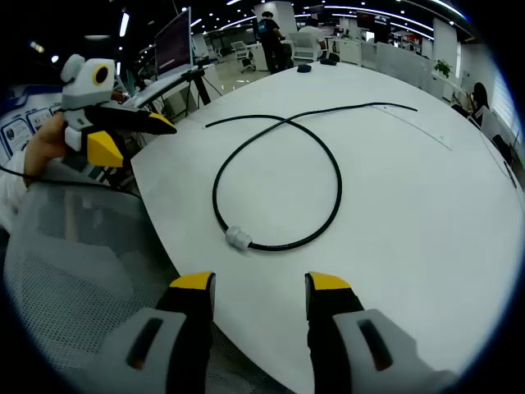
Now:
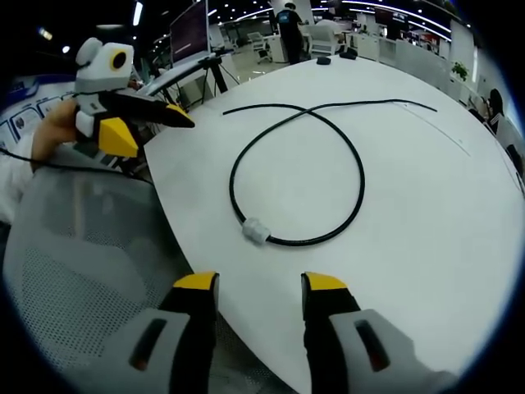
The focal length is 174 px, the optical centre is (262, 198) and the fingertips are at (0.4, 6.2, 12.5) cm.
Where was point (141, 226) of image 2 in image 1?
[130, 238]
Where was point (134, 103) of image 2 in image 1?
[120, 115]
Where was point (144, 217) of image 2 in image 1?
[133, 230]
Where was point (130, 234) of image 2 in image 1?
[119, 246]
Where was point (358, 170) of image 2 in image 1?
[335, 175]
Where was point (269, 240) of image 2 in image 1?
[250, 246]
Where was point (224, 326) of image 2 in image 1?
[215, 330]
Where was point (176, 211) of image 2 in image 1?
[163, 222]
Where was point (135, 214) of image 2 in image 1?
[124, 227]
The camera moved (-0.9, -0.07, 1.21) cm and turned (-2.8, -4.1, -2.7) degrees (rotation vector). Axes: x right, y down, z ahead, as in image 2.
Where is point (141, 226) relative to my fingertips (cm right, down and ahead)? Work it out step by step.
Same point in image 1: (130, 238)
Lens distortion: too large to triangulate
Estimated depth ≈ 21.7 cm
Right of the camera ≈ -18.6 cm
Down from the camera ≈ 4.2 cm
Offset = (right, down, depth) - fingertips = (-18.6, 4.2, 21.7) - (0.4, 6.2, 12.5) = (-19.0, -2.0, 9.2) cm
Between the fingers? no
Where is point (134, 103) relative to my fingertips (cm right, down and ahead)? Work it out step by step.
Same point in image 1: (120, 115)
Lens distortion: too large to triangulate
Estimated depth ≈ 15.4 cm
Right of the camera ≈ -16.6 cm
Down from the camera ≈ -12.4 cm
Offset = (right, down, depth) - fingertips = (-16.6, -12.4, 15.4) - (0.4, 6.2, 12.5) = (-17.0, -18.6, 2.9) cm
Between the fingers? no
